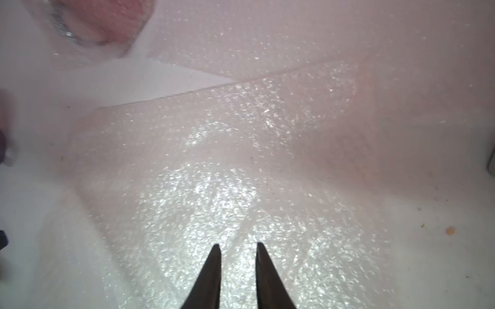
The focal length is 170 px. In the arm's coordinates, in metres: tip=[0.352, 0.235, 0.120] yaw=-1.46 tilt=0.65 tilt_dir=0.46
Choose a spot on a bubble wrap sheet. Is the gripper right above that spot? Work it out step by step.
Bubble wrap sheet: pixel (236, 165)
Spot straight below the gripper: (264, 216)
Gap right in the image: about -0.033 m
Gap up in the image: about 0.054 m
Image right, in the arm's axes = (cos(yaw), sin(yaw)) = (cos(-1.46), sin(-1.46)) = (0.111, -0.994)
Image up, in the arm's axes = (-sin(yaw), cos(yaw)) = (0.994, 0.111)
Move = gap right * image right + gap up * image up = -0.033 * (0.111, -0.994) + 0.054 * (0.994, 0.111) = (0.050, 0.039) m
New position = tip + move = (0.352, 0.235) + (0.050, 0.039) = (0.402, 0.274) m
Length of the move = sqrt(0.050^2 + 0.039^2) = 0.063 m
Lined up (within 0.02 m)? 0.063 >= 0.02, so no
